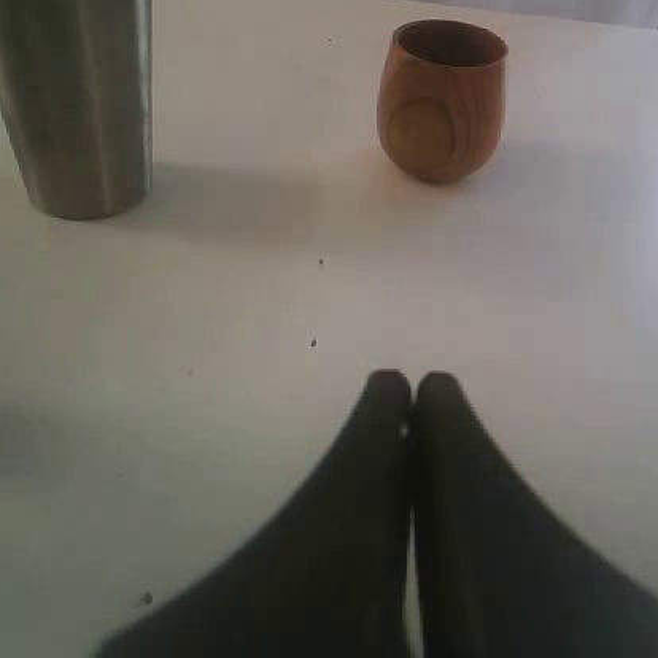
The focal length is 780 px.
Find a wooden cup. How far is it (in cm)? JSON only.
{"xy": [442, 100], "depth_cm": 41.6}
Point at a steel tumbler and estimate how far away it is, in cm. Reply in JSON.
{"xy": [59, 72], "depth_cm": 33.6}
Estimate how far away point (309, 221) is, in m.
0.42
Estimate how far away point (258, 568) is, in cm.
6.8
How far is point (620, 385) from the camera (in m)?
0.35
